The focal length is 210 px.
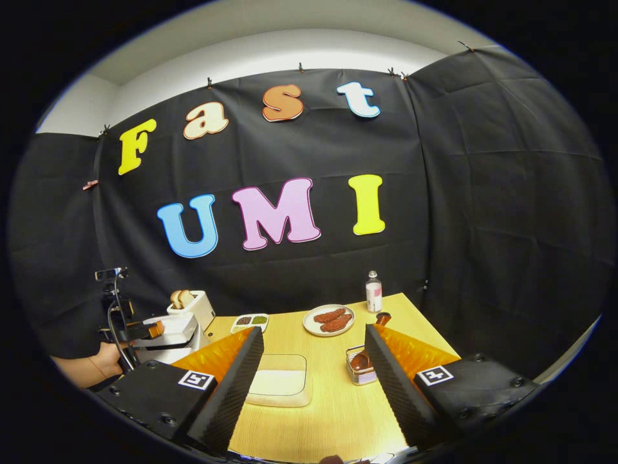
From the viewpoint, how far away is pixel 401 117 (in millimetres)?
864

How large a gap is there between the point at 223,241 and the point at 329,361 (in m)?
0.709

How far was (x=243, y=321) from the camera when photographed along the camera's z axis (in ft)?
2.570

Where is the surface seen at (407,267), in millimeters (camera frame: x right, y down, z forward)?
(514, 205, 973)

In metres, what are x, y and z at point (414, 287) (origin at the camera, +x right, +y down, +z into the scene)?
(0.584, 0.342, 0.995)

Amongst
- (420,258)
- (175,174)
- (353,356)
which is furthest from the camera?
(420,258)

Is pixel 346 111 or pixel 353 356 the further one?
pixel 346 111

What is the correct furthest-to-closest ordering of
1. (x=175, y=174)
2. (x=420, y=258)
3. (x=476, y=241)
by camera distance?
1. (x=420, y=258)
2. (x=175, y=174)
3. (x=476, y=241)

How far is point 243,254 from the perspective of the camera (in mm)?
902

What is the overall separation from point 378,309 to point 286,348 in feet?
1.246

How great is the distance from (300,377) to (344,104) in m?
1.261

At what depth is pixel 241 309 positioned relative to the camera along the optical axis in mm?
944

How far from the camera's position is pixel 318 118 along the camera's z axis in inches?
32.87

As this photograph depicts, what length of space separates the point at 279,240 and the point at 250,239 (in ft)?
0.426

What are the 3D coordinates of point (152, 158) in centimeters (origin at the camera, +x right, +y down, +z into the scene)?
(-77.5, -41.6, 73.5)

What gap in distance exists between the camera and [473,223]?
71.1 cm

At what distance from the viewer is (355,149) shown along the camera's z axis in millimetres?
871

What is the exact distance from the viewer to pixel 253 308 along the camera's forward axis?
94.9cm

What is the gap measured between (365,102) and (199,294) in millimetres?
1340

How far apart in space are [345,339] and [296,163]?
0.812 metres

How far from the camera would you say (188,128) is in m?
0.760

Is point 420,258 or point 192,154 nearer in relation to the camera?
point 192,154
